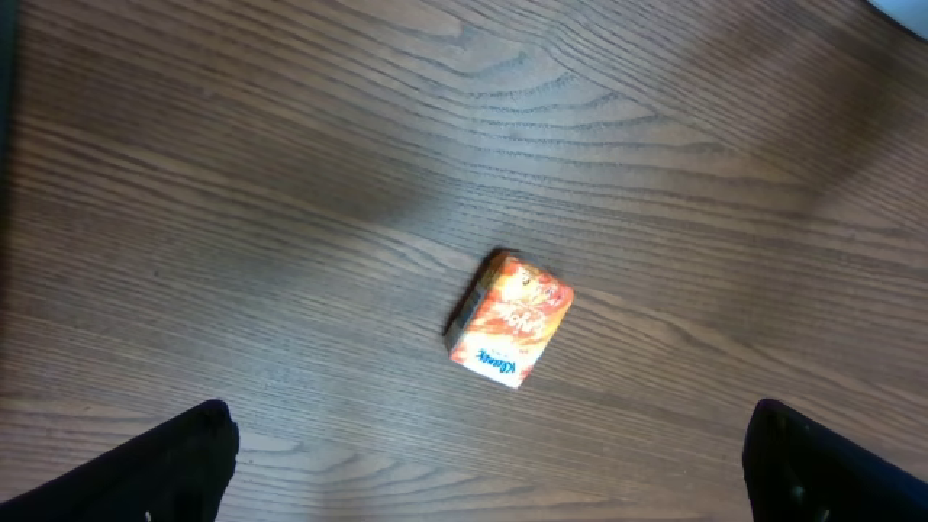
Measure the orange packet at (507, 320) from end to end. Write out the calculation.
Physical size ~ 7.6 cm
Endpoints: (476, 372), (539, 268)
Size in the image = sqrt((539 - 476)**2 + (372 - 268)**2) = 122 px
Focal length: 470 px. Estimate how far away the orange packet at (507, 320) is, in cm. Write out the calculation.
Depth = focal length * physical size / size in the image = 470 * 7.6 / 122 = 29.3 cm
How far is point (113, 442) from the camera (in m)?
0.30
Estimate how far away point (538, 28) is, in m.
0.26
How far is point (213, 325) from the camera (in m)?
0.28
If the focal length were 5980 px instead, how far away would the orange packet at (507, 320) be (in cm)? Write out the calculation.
Depth = focal length * physical size / size in the image = 5980 * 7.6 / 122 = 372.5 cm
